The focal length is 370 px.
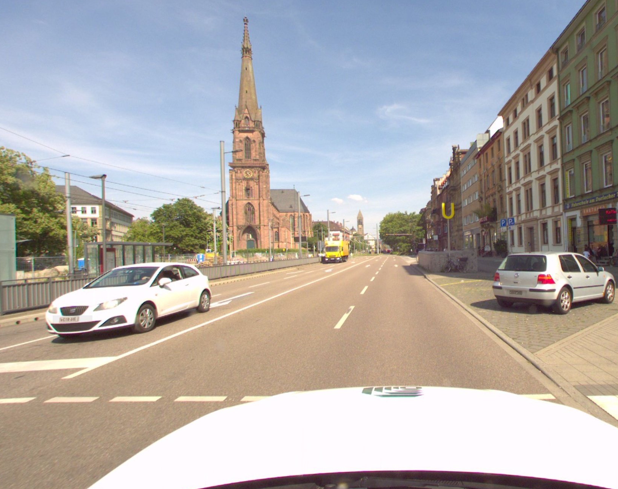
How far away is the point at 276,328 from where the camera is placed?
7503 millimetres

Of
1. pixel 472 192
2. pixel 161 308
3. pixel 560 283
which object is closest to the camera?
pixel 560 283

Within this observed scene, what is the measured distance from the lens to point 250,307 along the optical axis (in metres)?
10.6

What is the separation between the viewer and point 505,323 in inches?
262

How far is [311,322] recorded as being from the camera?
26.2 ft

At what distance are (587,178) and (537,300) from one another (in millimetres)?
21669

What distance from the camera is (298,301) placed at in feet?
37.6

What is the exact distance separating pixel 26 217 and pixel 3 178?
718 cm

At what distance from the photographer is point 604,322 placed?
6.11 metres

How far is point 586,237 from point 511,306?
783 inches

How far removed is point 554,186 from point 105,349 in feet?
104

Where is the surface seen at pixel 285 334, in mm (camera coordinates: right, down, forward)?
(-374, 1627, 6995)

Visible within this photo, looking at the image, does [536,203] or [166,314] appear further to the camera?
[536,203]

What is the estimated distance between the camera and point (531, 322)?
6557 millimetres

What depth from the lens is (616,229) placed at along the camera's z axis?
61.3 feet

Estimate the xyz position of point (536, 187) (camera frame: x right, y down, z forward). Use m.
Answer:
(20.95, -5.19, 30.35)

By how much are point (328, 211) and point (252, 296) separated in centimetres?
5166

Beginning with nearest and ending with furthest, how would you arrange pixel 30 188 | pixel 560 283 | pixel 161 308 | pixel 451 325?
1. pixel 451 325
2. pixel 560 283
3. pixel 161 308
4. pixel 30 188

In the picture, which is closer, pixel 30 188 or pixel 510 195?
pixel 510 195

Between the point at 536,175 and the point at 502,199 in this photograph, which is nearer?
the point at 536,175

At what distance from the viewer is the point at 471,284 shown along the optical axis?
14216mm

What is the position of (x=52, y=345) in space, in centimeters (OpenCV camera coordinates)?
(-440, 177, 765)

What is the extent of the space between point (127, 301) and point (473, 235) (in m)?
57.7
